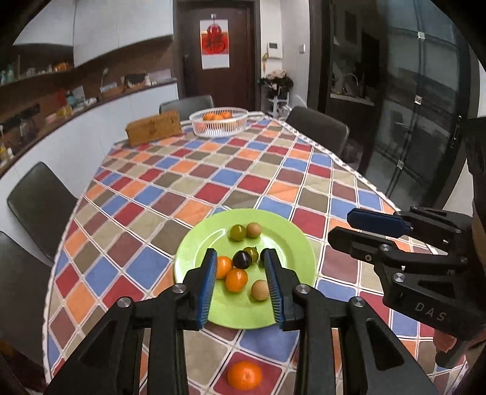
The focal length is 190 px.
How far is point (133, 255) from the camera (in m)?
0.30
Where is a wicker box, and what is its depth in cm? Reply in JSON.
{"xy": [154, 128], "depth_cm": 69.7}
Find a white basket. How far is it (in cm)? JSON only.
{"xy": [223, 128], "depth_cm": 71.4}
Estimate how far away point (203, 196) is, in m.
0.42
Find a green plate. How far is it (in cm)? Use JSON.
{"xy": [231, 310], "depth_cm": 21.8}
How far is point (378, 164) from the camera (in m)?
1.16
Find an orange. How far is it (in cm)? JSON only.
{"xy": [237, 279], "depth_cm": 24.0}
